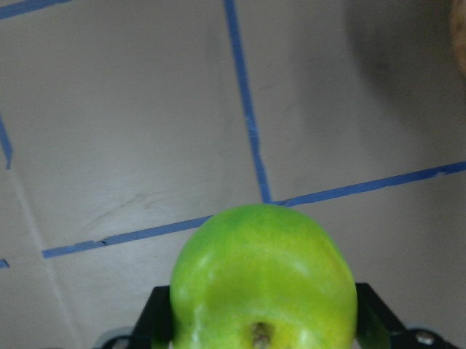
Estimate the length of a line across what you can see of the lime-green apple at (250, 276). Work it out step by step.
True size ≈ 7.8 cm
Endpoints: (172, 276), (352, 276)
Apparent size = 352 − 172 = 180 px
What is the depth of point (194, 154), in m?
0.34
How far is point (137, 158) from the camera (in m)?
0.34
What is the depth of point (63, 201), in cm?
35.0
